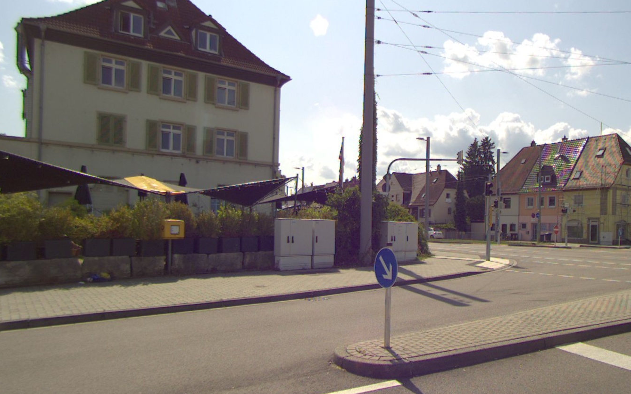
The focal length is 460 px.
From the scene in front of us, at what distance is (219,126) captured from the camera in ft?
95.7

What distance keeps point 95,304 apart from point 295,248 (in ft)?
22.2

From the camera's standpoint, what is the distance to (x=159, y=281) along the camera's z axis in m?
10.9

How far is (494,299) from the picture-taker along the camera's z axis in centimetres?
841

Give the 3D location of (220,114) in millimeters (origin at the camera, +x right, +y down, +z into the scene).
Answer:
(-5683, -4778, 29083)

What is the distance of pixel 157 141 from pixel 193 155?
206cm

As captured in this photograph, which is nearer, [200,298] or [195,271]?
[200,298]

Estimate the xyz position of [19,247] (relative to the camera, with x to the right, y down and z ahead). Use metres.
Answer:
(-6.41, 1.07, 10.84)

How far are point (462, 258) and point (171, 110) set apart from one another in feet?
61.3

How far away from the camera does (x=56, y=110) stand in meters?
25.3

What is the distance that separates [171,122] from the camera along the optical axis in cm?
2805

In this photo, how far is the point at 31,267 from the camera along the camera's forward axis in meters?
10.9

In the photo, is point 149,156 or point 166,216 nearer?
point 166,216

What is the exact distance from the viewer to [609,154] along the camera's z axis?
5089 centimetres

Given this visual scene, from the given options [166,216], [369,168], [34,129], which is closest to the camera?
[166,216]

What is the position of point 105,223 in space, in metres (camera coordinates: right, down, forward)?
(-5.01, 0.62, 11.77)

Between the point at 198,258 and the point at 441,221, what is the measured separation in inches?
2252

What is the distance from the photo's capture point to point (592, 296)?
7.65 m

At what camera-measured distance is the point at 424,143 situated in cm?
3972

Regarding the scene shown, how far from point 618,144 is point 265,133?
43.5 meters

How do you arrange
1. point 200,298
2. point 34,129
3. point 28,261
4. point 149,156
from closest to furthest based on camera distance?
point 200,298, point 28,261, point 34,129, point 149,156

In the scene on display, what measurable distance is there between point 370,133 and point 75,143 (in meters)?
16.1

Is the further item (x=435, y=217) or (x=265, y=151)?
(x=435, y=217)
